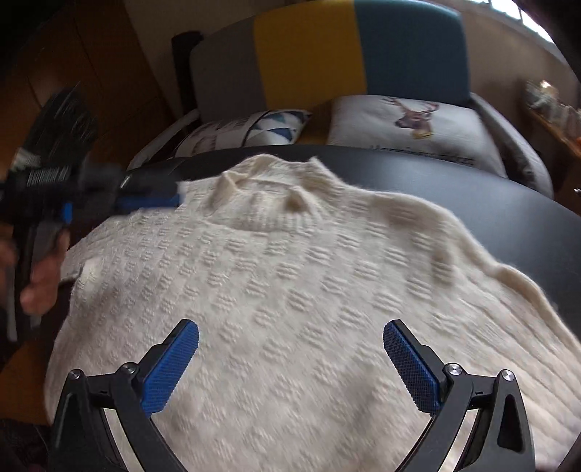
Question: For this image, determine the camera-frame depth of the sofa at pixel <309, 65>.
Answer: about 55.1 centimeters

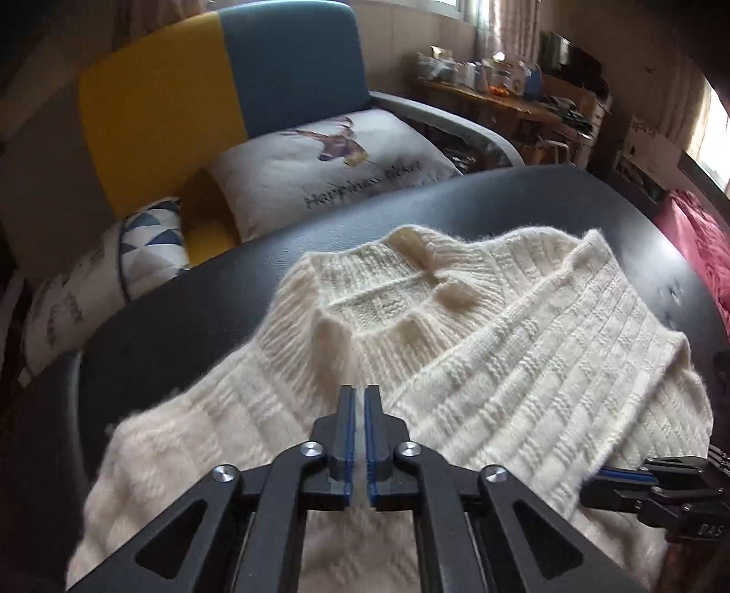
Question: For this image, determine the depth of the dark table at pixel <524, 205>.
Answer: about 26.9 centimeters

